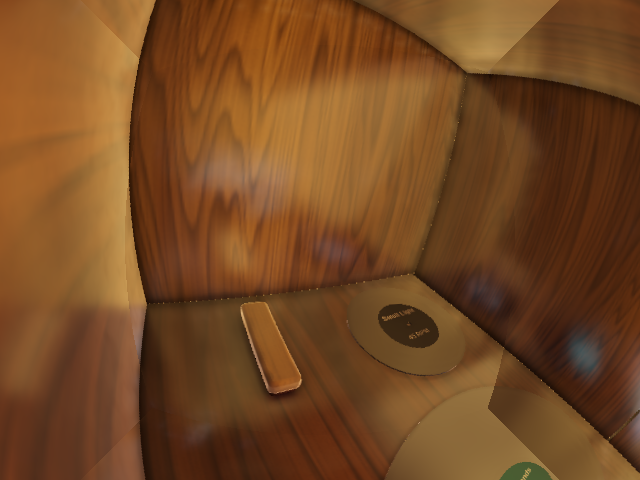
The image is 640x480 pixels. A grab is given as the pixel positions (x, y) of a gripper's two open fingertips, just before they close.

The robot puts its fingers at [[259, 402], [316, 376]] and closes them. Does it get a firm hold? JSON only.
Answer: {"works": false, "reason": "off_balance"}

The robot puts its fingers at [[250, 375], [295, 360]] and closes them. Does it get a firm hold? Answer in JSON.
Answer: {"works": true}

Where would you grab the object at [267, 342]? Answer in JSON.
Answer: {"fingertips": [[240, 354], [290, 346]]}

